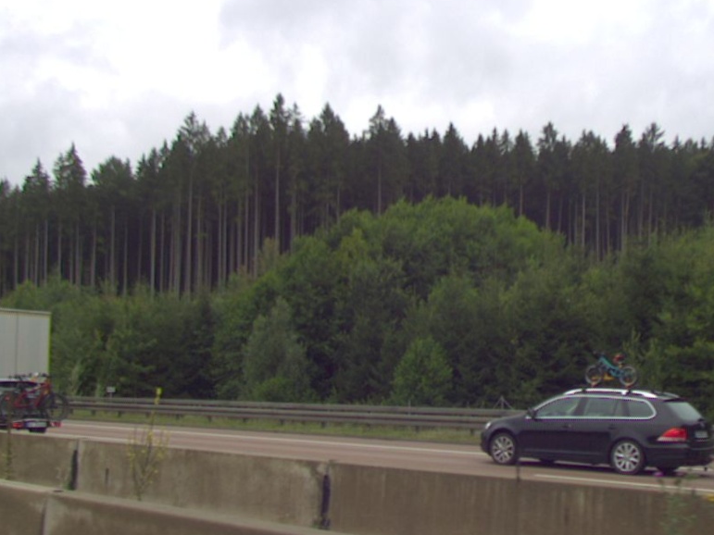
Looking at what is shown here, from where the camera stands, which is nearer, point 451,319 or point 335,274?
point 451,319

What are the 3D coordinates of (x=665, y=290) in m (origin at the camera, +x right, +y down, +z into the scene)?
(13.88, 1.00, 40.99)

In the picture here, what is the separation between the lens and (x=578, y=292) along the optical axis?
4287 centimetres

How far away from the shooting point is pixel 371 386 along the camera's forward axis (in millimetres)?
47312

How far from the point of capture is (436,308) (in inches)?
2013

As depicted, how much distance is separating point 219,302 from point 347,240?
14.7m

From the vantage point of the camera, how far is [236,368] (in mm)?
61048

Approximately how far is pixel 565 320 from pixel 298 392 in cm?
1862

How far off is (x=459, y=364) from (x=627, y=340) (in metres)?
7.96

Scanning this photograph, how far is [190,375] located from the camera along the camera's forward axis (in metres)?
67.8

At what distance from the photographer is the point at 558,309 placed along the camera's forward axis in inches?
1641

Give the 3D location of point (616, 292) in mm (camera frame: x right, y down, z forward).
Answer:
(13663, 1263, 48091)

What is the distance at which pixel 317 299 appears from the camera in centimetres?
5915

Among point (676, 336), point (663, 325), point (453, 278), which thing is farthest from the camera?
point (453, 278)

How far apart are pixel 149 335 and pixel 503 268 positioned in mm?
26259

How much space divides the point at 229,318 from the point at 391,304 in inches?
613

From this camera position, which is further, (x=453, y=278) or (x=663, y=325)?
(x=453, y=278)

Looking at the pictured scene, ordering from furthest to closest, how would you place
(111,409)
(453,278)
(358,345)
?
1. (453,278)
2. (358,345)
3. (111,409)

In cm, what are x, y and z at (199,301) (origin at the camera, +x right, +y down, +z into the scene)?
(-1287, 279, 7644)

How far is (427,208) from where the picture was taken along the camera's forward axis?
67.3 metres

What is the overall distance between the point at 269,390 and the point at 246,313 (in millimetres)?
8455

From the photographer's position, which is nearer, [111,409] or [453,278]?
[111,409]

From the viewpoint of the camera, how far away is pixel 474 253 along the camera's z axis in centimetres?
6295
